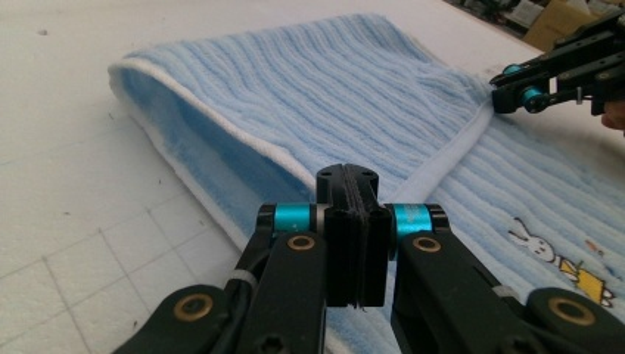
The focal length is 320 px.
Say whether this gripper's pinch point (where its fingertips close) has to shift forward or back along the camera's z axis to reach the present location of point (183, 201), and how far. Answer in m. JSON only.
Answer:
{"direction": "forward", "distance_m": 0.039}

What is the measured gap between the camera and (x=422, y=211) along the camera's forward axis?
0.271 ft

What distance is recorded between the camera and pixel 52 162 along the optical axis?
150 millimetres

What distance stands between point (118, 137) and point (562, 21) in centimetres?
310.1

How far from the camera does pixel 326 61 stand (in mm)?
260

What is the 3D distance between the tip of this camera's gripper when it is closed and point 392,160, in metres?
0.101

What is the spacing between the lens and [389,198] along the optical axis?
17.4cm

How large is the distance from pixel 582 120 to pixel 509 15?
128.14 inches

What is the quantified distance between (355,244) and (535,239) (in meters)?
0.169

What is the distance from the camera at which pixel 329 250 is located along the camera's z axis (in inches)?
3.12

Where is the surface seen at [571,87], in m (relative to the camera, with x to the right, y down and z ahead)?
(0.195, -0.067, 0.240)

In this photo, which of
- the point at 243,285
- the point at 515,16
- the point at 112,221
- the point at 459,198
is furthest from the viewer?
the point at 515,16

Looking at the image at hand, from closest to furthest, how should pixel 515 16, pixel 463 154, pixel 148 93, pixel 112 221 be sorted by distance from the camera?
pixel 112 221, pixel 148 93, pixel 463 154, pixel 515 16

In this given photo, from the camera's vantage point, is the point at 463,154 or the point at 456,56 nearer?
the point at 463,154

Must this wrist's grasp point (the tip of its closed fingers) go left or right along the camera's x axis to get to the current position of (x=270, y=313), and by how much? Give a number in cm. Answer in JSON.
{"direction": "left", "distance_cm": 1.6}

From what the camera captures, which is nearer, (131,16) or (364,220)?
(364,220)

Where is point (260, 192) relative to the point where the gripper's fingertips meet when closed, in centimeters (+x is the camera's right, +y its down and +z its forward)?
(-3.4, 0.0, 3.3)

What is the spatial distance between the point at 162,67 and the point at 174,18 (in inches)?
5.14

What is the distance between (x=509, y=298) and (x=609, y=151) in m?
0.341

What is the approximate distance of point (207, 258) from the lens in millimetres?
136

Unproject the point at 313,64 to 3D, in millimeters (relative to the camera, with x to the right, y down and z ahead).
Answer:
(0, -89, 251)

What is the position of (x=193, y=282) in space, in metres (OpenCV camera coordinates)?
(-0.048, 0.042, 0.128)

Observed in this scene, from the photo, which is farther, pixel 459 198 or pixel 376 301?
pixel 459 198

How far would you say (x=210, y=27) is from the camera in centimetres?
27.6

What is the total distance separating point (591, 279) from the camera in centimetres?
18.1

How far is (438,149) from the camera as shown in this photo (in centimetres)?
22.4

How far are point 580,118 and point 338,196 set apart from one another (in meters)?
0.374
